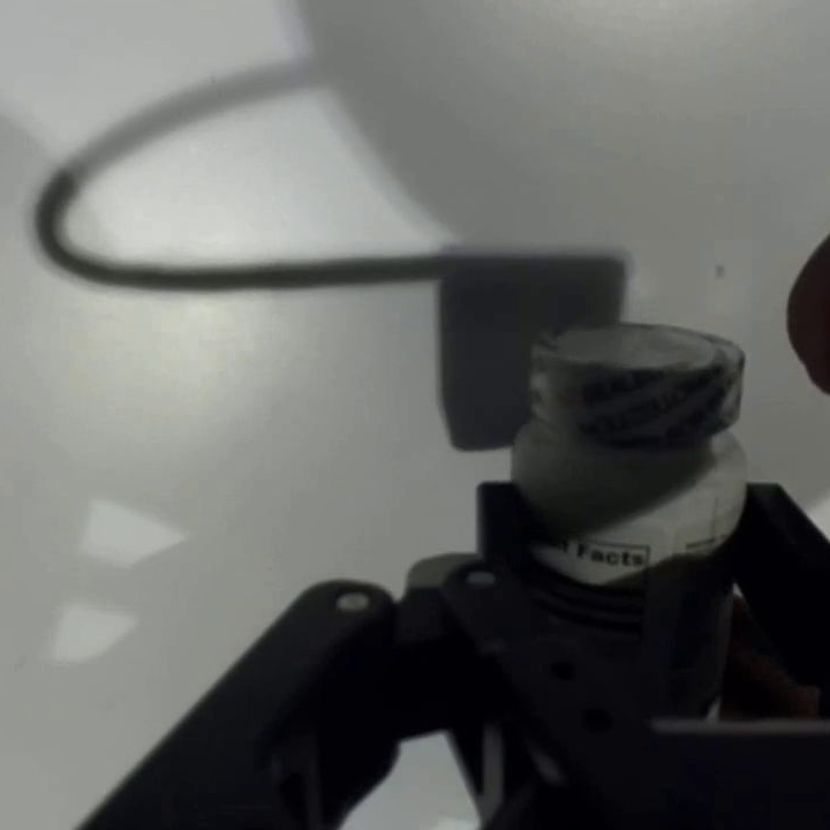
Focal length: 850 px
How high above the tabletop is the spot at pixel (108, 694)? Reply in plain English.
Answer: It's 0.0 cm up.
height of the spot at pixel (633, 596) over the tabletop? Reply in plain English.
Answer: It's 5.7 cm up.
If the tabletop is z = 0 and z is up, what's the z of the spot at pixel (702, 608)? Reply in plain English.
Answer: Its height is 5.5 cm.
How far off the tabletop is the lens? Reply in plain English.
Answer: It's 18.3 cm up.
